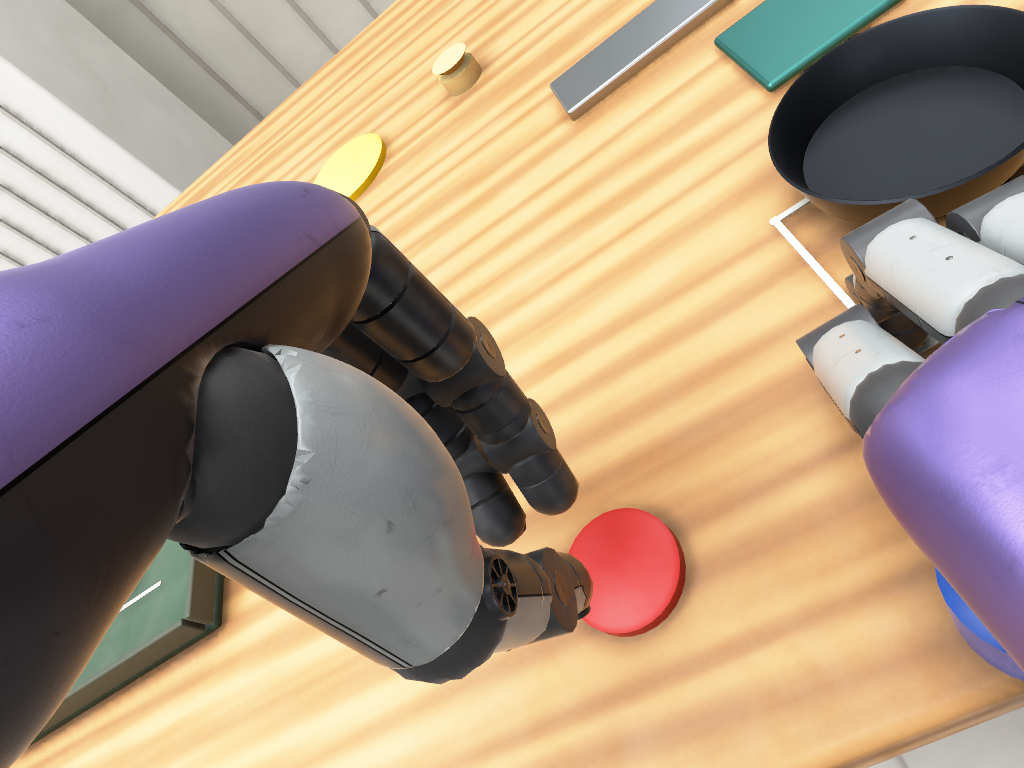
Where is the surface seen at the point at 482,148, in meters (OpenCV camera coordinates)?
(-0.028, -0.226, 0.652)

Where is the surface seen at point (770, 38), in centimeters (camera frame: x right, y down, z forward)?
(18.5, -24.8, 48.9)

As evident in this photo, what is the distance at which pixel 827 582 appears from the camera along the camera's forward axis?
306 millimetres

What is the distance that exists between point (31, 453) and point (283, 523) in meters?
0.05

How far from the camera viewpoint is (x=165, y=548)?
1.986ft

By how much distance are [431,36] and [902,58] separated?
1.983ft

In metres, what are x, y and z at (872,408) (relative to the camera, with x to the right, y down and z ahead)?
(0.102, 0.007, 0.193)

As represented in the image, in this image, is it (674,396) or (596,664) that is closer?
(596,664)

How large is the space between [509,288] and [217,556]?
0.42 m

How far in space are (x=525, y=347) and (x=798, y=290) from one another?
185 mm

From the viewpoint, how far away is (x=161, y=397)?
0.352ft

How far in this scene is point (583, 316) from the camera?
470 millimetres

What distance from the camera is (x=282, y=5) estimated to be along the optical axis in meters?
2.69

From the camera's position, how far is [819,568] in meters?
0.31

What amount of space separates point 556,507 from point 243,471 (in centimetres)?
19.0

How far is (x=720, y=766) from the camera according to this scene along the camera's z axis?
295mm

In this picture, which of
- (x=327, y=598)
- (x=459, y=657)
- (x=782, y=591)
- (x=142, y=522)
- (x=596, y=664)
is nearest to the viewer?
(x=142, y=522)

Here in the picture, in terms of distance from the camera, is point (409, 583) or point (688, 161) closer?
point (409, 583)

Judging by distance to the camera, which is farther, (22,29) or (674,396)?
(22,29)

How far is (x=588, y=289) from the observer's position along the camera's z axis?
0.48 m

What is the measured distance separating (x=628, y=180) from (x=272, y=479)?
17.52 inches

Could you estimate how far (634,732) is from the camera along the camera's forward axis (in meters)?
0.32

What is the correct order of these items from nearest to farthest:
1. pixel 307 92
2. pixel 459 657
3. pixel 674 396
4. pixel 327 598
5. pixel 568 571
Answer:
pixel 327 598, pixel 459 657, pixel 568 571, pixel 674 396, pixel 307 92
